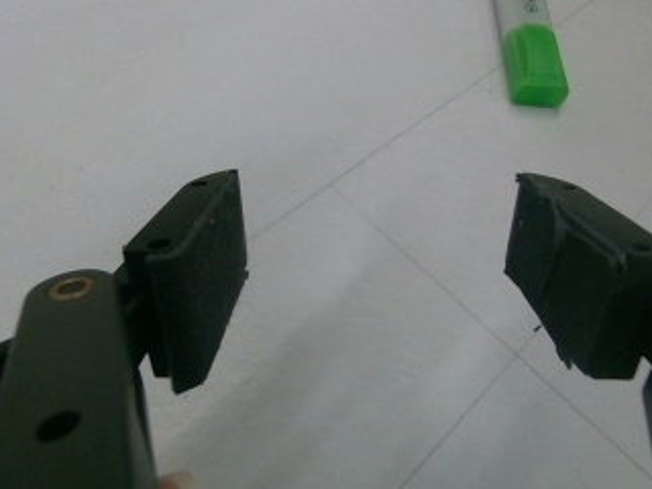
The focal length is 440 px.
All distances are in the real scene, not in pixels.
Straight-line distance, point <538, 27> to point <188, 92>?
Approximately 16.7 centimetres.

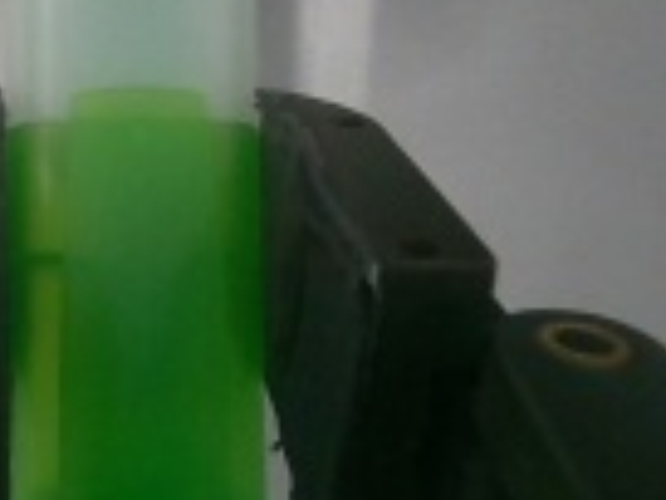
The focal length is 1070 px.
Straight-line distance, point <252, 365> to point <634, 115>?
Approximately 7.8 centimetres.

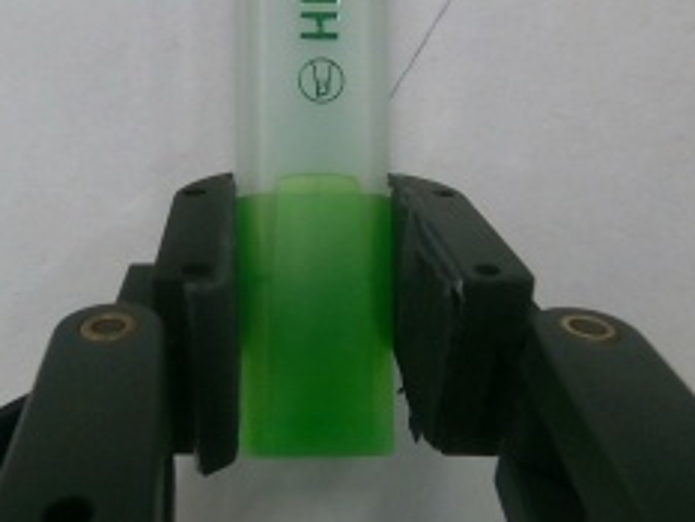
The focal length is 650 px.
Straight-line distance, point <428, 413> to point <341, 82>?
Approximately 4.7 centimetres.

